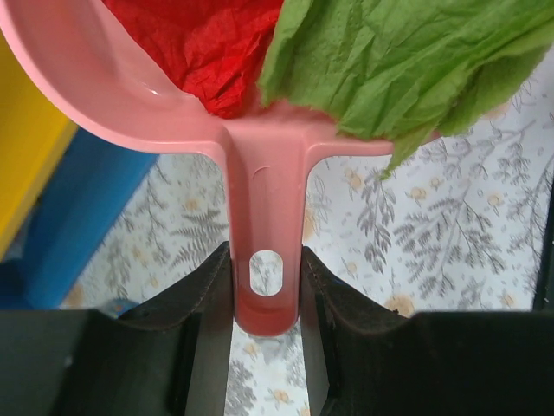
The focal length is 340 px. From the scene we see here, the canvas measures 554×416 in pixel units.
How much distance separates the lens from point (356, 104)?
0.315ft

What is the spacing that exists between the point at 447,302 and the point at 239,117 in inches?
12.32

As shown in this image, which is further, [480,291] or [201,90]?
[480,291]

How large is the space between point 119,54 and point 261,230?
0.081m

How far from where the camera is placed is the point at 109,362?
3.1 cm

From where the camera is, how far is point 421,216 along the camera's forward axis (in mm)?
336

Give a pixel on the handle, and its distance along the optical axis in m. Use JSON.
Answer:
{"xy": [267, 217], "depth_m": 0.125}

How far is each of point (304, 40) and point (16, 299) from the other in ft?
1.682

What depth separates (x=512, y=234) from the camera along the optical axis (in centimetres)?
31.7

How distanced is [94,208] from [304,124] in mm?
384

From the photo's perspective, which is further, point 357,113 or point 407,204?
point 407,204

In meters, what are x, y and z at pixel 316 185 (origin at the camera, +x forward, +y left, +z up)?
(0.360, -0.049, 0.028)

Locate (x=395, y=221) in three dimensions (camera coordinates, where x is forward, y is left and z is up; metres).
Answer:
(0.342, -0.126, -0.010)

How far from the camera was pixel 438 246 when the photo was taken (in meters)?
0.333

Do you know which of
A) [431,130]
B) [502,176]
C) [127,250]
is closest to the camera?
[431,130]

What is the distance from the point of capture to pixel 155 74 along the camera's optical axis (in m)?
0.123

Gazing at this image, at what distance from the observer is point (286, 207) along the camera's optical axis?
0.401ft

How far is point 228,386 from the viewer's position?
0.216 feet
